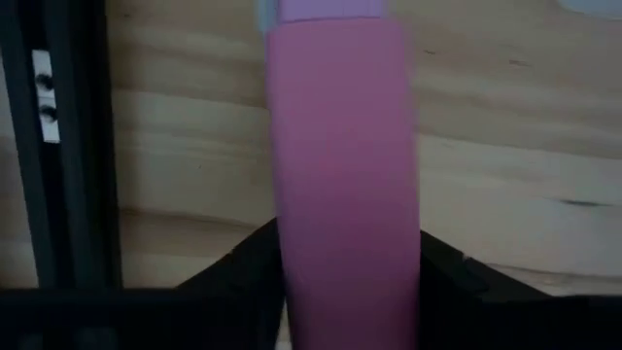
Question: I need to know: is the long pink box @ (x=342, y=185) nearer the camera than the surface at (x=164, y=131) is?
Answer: Yes

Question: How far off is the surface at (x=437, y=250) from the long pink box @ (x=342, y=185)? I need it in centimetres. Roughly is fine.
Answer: Roughly 3 cm

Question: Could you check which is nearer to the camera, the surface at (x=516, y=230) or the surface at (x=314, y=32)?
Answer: The surface at (x=314, y=32)

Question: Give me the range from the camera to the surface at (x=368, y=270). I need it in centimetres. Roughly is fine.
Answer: Roughly 7 cm

